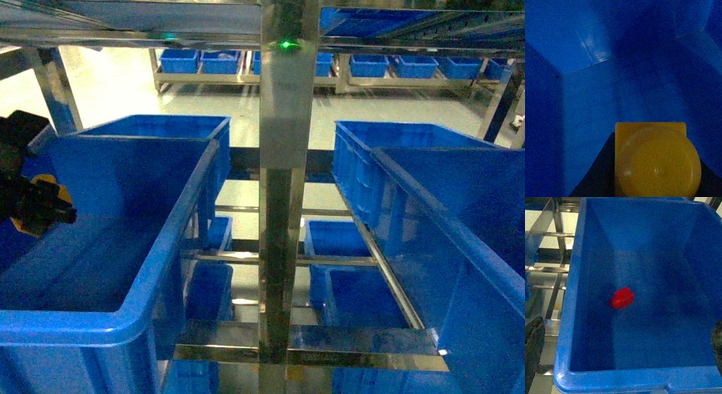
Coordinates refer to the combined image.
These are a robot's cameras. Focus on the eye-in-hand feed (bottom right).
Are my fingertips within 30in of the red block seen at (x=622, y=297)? yes
